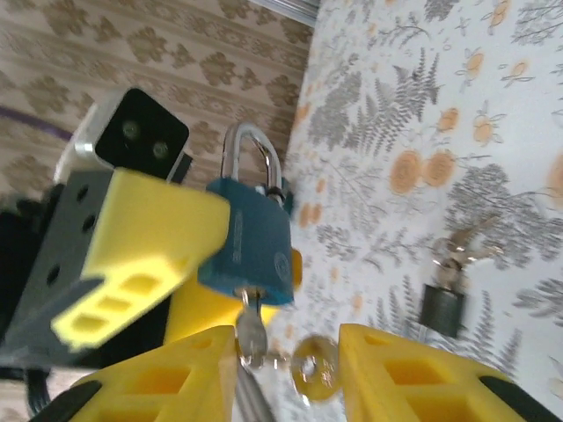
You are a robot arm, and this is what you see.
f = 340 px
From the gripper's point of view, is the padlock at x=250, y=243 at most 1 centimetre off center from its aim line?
no
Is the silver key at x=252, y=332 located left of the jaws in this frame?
yes
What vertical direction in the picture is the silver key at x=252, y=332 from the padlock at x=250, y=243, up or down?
down
